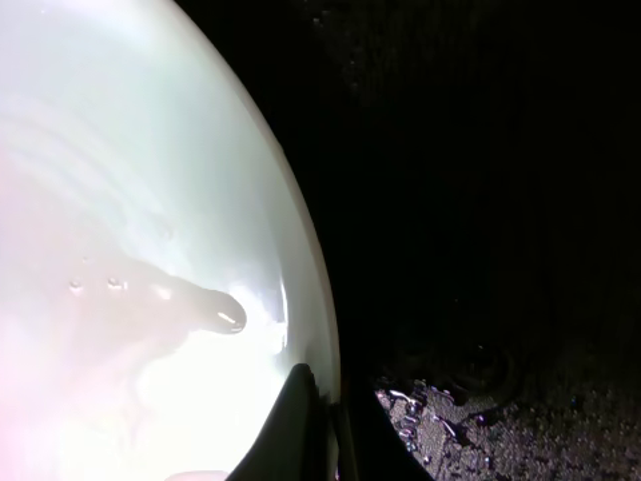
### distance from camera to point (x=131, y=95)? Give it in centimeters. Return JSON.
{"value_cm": 9.9}

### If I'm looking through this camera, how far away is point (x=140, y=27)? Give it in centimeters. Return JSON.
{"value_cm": 9.3}

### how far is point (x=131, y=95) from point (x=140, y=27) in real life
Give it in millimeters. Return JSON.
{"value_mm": 15}

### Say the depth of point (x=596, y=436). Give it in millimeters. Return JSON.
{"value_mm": 98}

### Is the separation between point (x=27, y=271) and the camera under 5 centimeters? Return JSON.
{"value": false}

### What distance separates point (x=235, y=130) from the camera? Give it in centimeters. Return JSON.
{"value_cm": 9.6}

